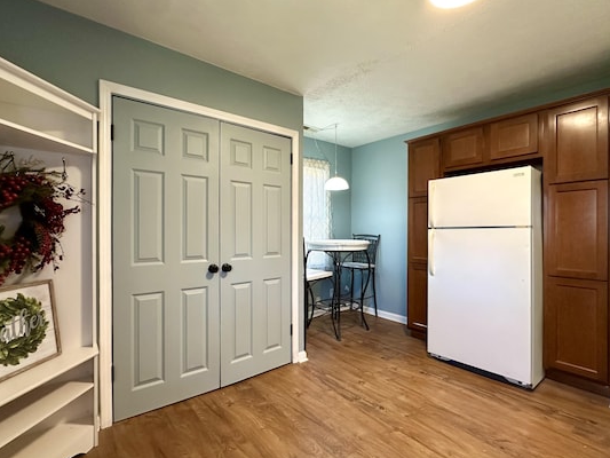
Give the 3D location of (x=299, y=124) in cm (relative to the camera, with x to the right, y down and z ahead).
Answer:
(-6, -96, 271)

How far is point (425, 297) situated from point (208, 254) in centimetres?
239

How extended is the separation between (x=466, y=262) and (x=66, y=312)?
2937 mm

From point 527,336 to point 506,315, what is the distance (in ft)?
0.60

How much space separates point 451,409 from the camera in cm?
204

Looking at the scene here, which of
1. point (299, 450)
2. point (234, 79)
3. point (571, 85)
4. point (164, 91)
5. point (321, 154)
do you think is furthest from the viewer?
point (321, 154)

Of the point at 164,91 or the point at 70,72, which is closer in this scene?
the point at 70,72

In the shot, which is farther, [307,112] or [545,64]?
[307,112]

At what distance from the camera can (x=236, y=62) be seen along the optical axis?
2.16 m

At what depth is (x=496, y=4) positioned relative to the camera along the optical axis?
1682 millimetres

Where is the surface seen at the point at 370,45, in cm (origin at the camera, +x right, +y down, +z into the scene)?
(44, -125, 205)

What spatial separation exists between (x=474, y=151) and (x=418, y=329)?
6.34ft

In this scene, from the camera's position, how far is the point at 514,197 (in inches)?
93.7

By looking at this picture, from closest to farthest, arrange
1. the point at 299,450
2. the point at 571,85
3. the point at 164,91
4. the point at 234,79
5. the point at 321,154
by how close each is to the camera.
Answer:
1. the point at 299,450
2. the point at 164,91
3. the point at 234,79
4. the point at 571,85
5. the point at 321,154

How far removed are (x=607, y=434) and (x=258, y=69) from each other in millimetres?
3302

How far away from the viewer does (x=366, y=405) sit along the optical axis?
205cm

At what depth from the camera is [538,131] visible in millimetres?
2503

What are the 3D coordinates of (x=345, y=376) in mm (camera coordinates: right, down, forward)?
(327, 1238, 2459)

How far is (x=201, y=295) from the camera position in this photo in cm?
209

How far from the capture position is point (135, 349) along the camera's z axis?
182cm

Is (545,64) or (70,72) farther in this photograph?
(545,64)

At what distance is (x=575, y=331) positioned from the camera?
233cm

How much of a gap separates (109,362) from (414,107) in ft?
11.4
